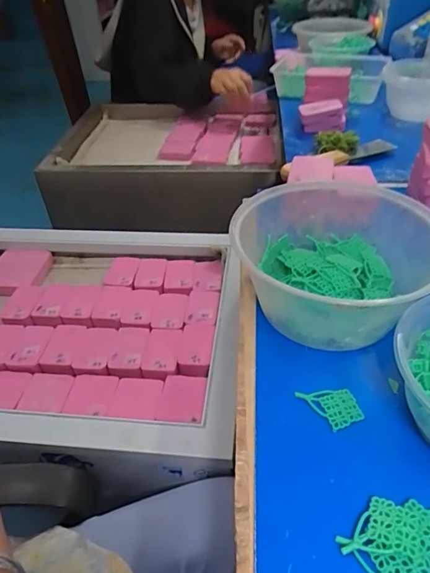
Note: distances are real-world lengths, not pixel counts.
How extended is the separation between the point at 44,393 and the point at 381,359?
0.408 metres

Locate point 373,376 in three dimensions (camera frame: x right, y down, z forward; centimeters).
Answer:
(12.0, 6.8, 32.6)

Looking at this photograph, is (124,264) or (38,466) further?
(124,264)

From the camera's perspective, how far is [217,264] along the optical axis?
71.0cm

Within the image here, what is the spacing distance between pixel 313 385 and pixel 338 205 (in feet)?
0.624

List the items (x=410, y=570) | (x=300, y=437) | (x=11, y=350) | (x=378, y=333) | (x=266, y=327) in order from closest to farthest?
(x=410, y=570)
(x=300, y=437)
(x=378, y=333)
(x=266, y=327)
(x=11, y=350)

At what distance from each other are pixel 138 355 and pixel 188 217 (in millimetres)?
402

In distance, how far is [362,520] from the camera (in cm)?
24.2

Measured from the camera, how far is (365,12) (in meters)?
1.161

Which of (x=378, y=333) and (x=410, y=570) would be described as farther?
(x=378, y=333)

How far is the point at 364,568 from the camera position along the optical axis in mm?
227

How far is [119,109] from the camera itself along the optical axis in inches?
43.43

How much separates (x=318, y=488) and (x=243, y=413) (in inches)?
2.76

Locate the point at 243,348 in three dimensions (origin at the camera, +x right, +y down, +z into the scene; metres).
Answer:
(0.023, 0.051, 0.349)

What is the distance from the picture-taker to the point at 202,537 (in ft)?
1.502

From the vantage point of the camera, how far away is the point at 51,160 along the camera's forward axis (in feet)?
2.769

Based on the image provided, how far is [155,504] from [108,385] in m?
0.152

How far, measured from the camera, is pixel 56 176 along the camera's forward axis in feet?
2.769

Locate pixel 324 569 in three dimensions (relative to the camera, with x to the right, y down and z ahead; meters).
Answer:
(0.059, 0.151, 0.230)

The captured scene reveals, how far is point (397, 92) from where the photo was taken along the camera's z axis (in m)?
0.715

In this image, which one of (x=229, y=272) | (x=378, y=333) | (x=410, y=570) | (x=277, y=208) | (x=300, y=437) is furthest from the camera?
(x=229, y=272)

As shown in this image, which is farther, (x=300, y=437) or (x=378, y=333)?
(x=378, y=333)

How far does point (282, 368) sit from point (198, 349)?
0.820 ft
